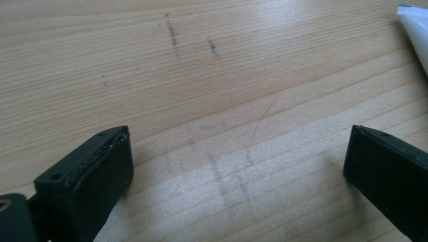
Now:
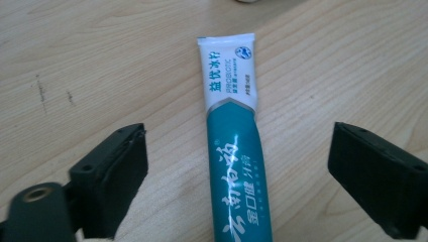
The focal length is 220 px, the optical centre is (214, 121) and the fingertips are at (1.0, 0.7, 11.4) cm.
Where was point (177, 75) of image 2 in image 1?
[364, 48]
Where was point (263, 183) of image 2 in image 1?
out of view
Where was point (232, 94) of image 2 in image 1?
out of view
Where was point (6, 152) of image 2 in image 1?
[123, 100]
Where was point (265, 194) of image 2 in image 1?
out of view
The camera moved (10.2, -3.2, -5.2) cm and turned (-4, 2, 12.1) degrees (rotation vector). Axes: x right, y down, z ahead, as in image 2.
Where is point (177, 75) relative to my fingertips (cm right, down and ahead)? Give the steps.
Match in image 1: (364, 48)
Lens distortion: small
Corrected for the turn = (364, 48) rotated by (4, -2, -12.1) degrees = (337, 3)
Disparity in x = 337 - 177 = 160 px
Pixels from centre = 337 - 214 = 123 px
Depth = (focal length * move right - pixels from centre * move ahead) / disparity = (220 * 10.2 - 123 * (-5.2)) / 160 = (2244 - (-639.6)) / 160 = 2883.6 / 160 = 18.0 cm
Right of the camera = (x - centre x) * depth / focal length = (177 - 214) * 18.0 / 220 = -3.0 cm
Down from the camera = (y - centre y) * depth / focal length = (75 - 121) * 18.0 / 220 = -3.8 cm
Offset = (right, down, depth) - fingertips = (-3.0, -3.8, 18.0) - (1.0, 0.7, 11.4) = (-4.0, -4.5, 6.6) cm
Would closing now pinch that exact spot? no
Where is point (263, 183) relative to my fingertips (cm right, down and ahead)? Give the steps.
Match in image 1: out of view, so can't triangulate
Estimated depth ≈ 12.6 cm
Right of the camera = (x - centre x) * depth / focal length = (263 - 214) * 12.6 / 220 = 2.8 cm
Down from the camera = (y - centre y) * depth / focal length = (183 - 121) * 12.6 / 220 = 3.6 cm
Offset = (right, down, depth) - fingertips = (2.8, 3.6, 12.6) - (1.0, 0.7, 11.4) = (1.8, 2.9, 1.2) cm
Would closing now pinch that exact spot? no
